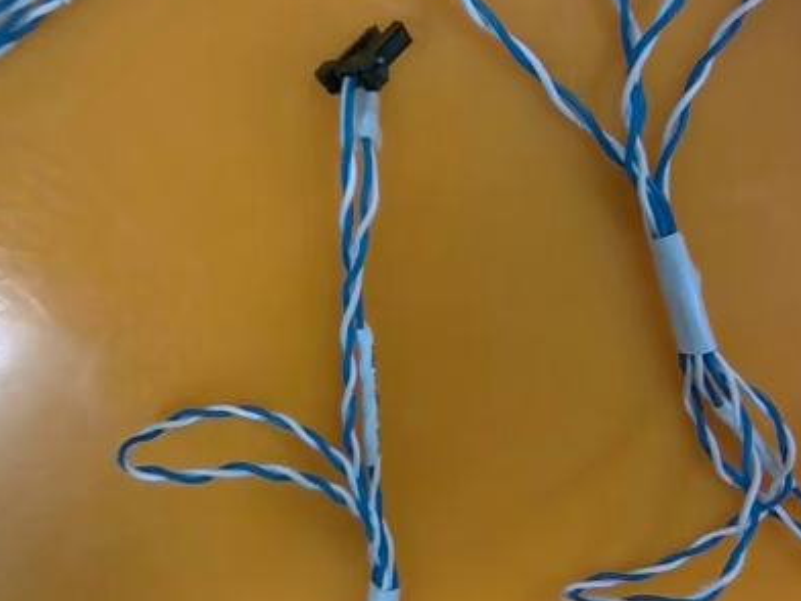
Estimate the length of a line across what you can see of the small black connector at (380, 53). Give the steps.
Physical size ≈ 1.3 cm
Edge pixels: (331, 93), (408, 32)
Size in pixels = √((408 - 331)² + (93 - 32)²) = 98 px
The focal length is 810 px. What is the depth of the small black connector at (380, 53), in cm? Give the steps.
Depth = focal length · physical size / size in pixels = 810 · 1.3 / 98 = 10.7 cm
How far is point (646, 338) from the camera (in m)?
0.129
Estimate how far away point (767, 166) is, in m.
0.120
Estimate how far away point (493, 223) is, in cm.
12.3
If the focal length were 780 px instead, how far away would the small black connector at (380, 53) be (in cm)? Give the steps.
Depth = focal length · physical size / size in pixels = 780 · 1.3 / 98 = 10.3 cm
